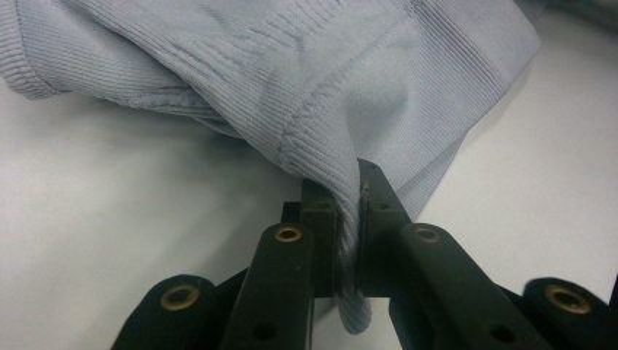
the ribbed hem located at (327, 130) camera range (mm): 88
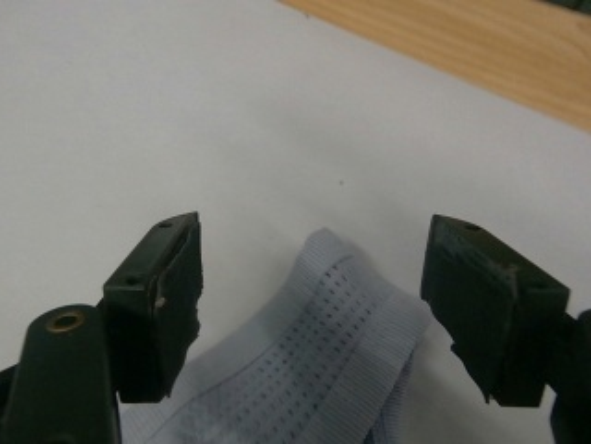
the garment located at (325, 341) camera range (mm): 135
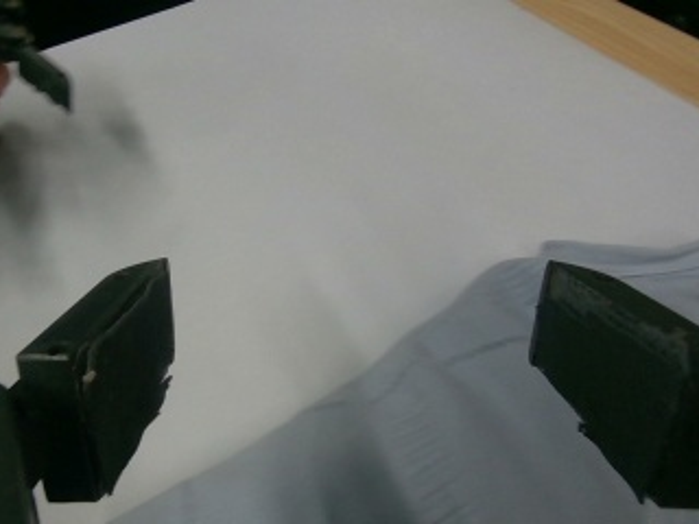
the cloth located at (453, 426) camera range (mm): 197
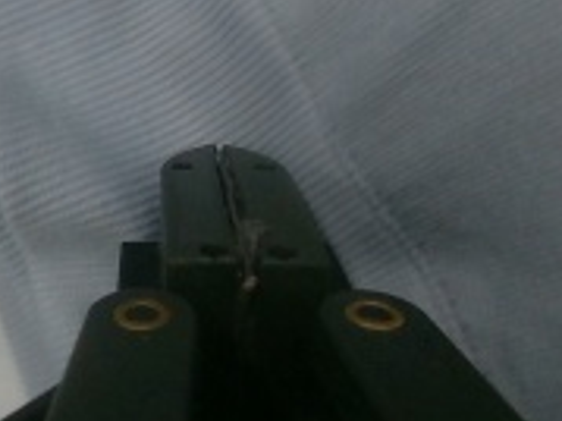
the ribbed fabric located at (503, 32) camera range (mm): 111
